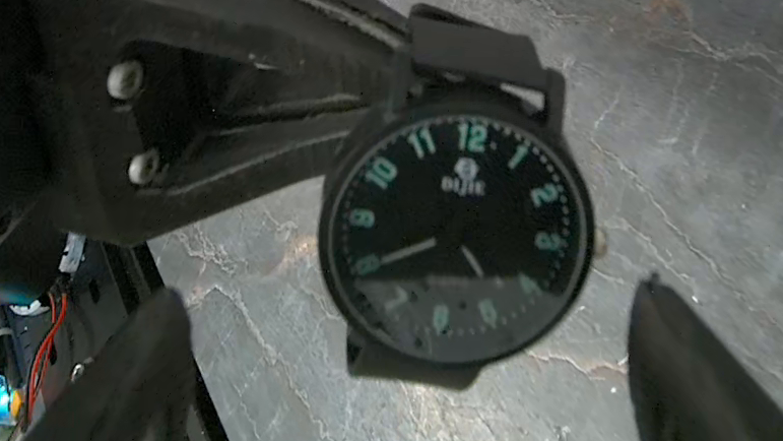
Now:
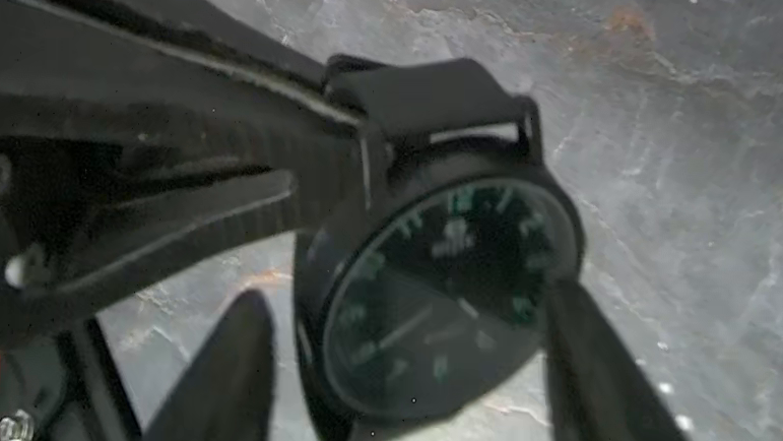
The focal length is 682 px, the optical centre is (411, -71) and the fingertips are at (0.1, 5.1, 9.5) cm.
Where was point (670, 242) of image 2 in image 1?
[704, 204]
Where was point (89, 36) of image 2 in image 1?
out of view
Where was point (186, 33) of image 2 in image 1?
out of view
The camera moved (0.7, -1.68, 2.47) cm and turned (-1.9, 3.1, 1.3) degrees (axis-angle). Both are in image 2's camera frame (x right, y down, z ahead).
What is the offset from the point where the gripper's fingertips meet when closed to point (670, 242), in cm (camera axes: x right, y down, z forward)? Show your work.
Match in image 1: (704, 204)
Lens distortion: small
Corrected for the turn = (704, 204) rotated by (1.9, -3.1, -1.3) degrees = (664, 166)
Parallax in y = 166 - 242 = -76 px
Pixels from centre = 166 - (-71) = 237 px
Depth = (focal length * move down - pixels from centre * move ahead) / parallax = (682 * (-1.68) - 237 * 2.47) / (-76) = (-1145.76 - 585.39) / (-76) = -1731.15 / (-76) = 22.8 cm
Right of the camera ≈ 8.7 cm
Down from the camera ≈ 9.8 cm
From the fingertips = (right, down, depth) - fingertips = (8.7, 9.8, 22.8) - (0.1, 5.1, 9.5) = (8.6, 4.7, 13.3) cm
Would the fingertips close on that exact spot? no
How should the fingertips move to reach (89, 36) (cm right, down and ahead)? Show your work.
Match in image 1: out of view, so can't triangulate
Depth by eye ≈ 11.0 cm
Right of the camera = (x - centre x) * depth / focal length = (89 - 411) * 11.0 / 682 = -5.2 cm
Down from the camera = (y - centre y) * depth / focal length = (36 - (-71)) * 11.0 / 682 = 1.7 cm
From the fingertips = (right, down, depth) - fingertips = (-5.2, 1.7, 11.0) - (0.1, 5.1, 9.5) = (-5.3, -3.4, 1.5) cm
Would the fingertips close on that exact spot? no
